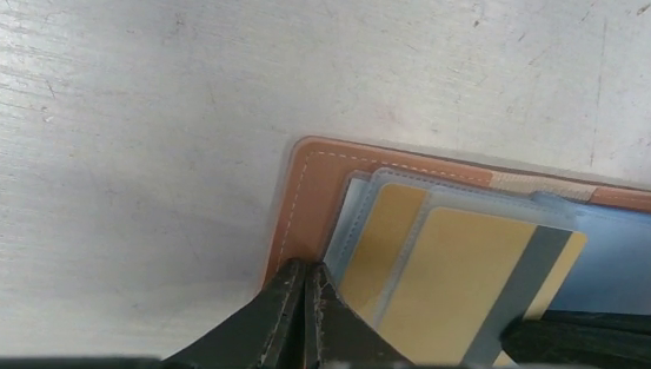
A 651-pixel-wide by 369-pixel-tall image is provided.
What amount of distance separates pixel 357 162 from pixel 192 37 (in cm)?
5.3

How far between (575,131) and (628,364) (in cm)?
7.1

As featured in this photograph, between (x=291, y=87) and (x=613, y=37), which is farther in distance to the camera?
(x=613, y=37)

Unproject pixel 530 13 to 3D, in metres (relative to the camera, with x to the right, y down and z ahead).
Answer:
(0.053, -0.044, 0.134)

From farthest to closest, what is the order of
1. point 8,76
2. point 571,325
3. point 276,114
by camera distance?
point 571,325, point 276,114, point 8,76

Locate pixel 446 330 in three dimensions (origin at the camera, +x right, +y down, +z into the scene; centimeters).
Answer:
(4.1, 4.9, 17.0)

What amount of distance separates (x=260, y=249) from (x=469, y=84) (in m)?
0.073

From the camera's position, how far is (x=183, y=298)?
5.75 inches

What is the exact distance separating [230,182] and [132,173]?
2.4cm

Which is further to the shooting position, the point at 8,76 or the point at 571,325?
the point at 571,325

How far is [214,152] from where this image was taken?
0.127m

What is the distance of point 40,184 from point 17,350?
0.054 metres

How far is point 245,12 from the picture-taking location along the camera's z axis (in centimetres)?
11.3

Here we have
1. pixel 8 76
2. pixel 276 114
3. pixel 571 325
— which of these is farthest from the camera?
pixel 571 325

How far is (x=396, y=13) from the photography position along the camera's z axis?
0.405ft

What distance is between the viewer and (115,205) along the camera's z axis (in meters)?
0.126

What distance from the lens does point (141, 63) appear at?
0.112 meters

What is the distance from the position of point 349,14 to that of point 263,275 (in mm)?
76

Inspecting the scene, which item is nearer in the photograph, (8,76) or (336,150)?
(8,76)

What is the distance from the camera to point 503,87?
142mm

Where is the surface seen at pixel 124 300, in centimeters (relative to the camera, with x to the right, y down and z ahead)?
(-5.6, 3.2, 14.0)

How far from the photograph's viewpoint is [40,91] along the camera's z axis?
0.357 feet

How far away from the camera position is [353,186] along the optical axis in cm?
14.1
